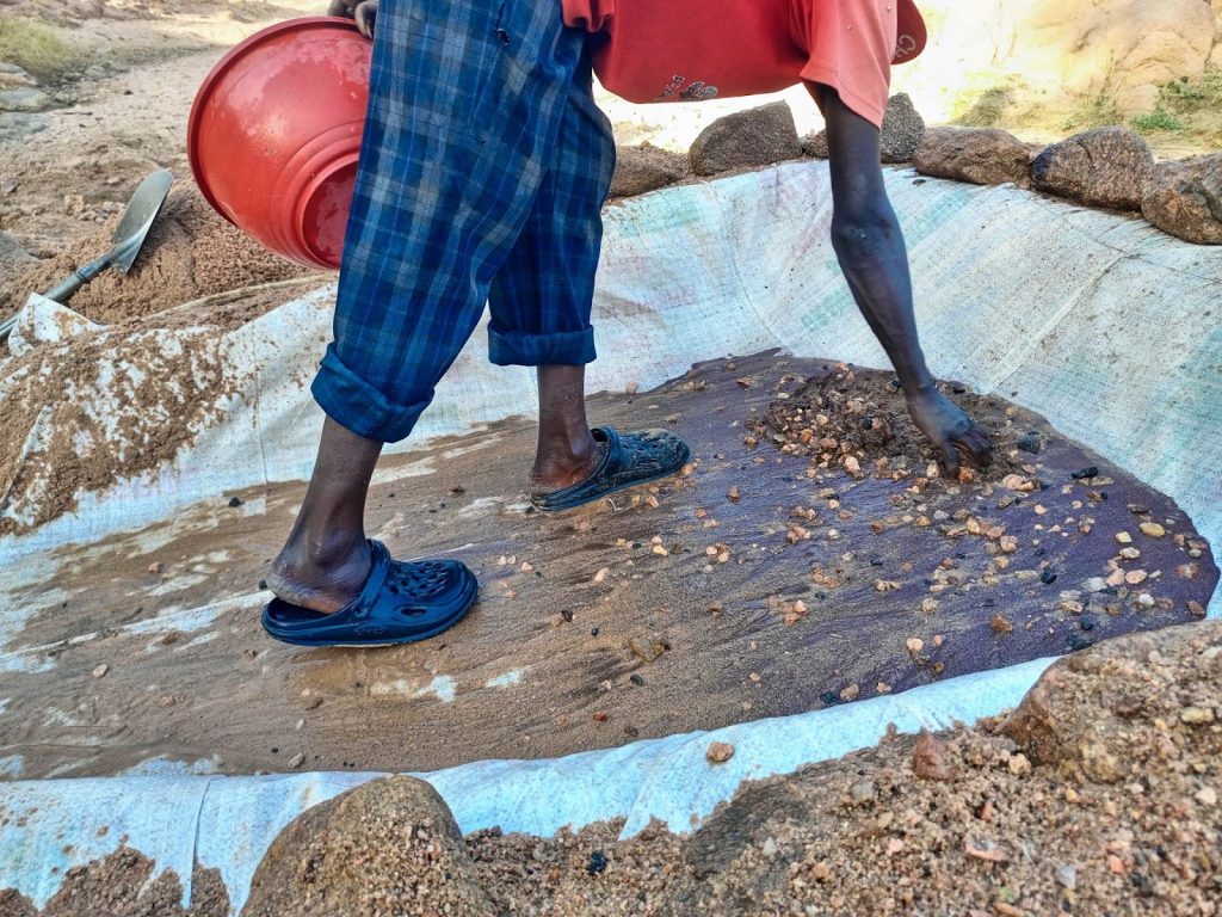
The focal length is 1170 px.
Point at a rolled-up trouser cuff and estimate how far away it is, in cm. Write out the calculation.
Position in the image: (362, 402)
Edge pixels: (315, 375), (411, 430)
Size in pixels = √((411 − 315)² + (430 − 375)²) = 111 px
Real size ≈ 13.0 cm
Depth = focal length × real size ÷ size in pixels = 1170 × 13.0 ÷ 111 = 137.0 cm
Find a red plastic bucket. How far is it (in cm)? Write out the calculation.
Position in the image: (285, 136)
Edge pixels: (272, 248), (300, 18)
Size in pixels = √((300 − 272)² + (248 − 18)²) = 232 px
Real size ≈ 28.8 cm
Depth = focal length × real size ÷ size in pixels = 1170 × 28.8 ÷ 232 = 145.2 cm
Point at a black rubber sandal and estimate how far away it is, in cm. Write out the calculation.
Position in the image: (383, 607)
Edge pixels: (263, 628), (477, 584)
Size in pixels = √((477 − 263)² + (628 − 584)²) = 218 px
Real size ≈ 28.9 cm
Depth = focal length × real size ÷ size in pixels = 1170 × 28.9 ÷ 218 = 155.1 cm
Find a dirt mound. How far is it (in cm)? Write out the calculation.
Position in the image: (886, 426)
Edge pixels: (752, 422), (1042, 439)
Size in pixels = √((1042 − 752)² + (439 − 422)²) = 290 px
Real size ≈ 48.3 cm
Depth = focal length × real size ÷ size in pixels = 1170 × 48.3 ÷ 290 = 194.9 cm
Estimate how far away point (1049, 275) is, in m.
2.068
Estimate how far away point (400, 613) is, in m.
1.540
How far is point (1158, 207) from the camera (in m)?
1.992
